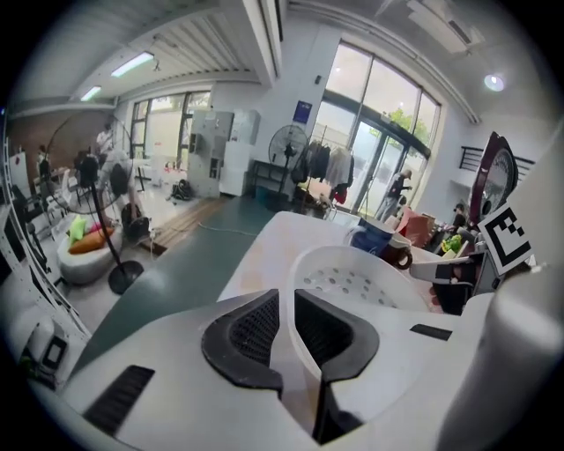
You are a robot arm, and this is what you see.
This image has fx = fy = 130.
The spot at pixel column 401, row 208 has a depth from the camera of 256cm.
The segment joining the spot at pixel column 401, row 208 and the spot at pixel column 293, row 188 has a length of 257cm.
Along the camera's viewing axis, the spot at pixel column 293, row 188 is 289cm out.
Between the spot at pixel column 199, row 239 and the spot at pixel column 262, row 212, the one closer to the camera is the spot at pixel column 199, row 239.
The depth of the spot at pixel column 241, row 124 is 213cm.
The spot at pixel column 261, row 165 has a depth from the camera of 255cm.
